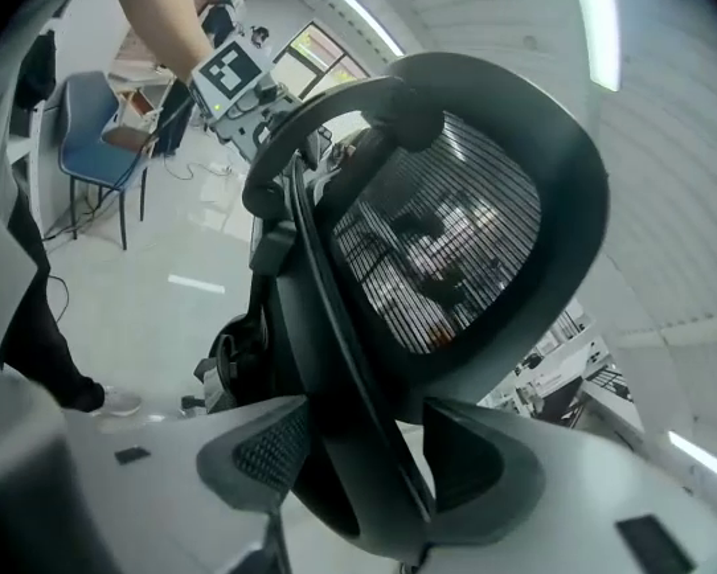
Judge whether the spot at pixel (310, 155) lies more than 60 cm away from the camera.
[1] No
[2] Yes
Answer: [1] No
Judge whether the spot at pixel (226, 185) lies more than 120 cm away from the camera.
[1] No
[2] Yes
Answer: [2] Yes
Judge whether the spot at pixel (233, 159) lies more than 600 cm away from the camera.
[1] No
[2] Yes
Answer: [1] No
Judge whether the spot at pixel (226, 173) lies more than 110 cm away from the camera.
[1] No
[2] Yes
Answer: [2] Yes
